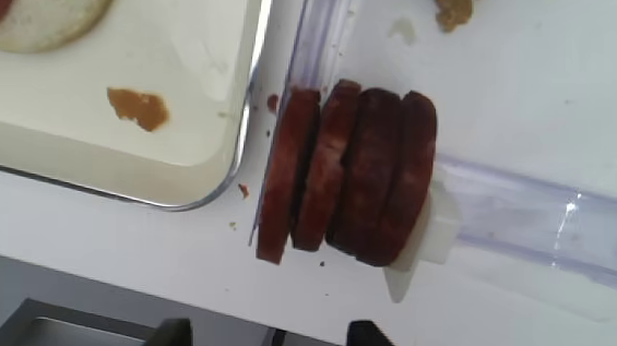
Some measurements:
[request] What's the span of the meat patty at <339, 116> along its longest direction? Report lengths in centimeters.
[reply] 5.7 cm.
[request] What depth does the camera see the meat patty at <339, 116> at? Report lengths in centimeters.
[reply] 16.1 cm.
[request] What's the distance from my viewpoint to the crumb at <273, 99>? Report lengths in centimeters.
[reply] 21.2 cm.
